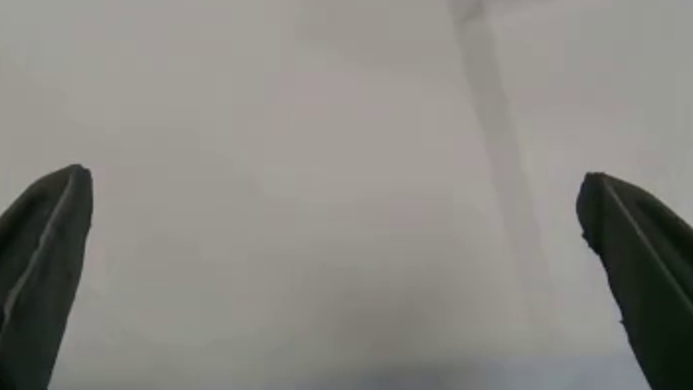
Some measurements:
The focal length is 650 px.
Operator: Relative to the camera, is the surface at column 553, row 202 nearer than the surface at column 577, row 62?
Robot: No.
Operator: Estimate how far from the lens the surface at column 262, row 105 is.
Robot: 322 mm.
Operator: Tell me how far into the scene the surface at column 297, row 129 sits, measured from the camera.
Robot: 336 mm.
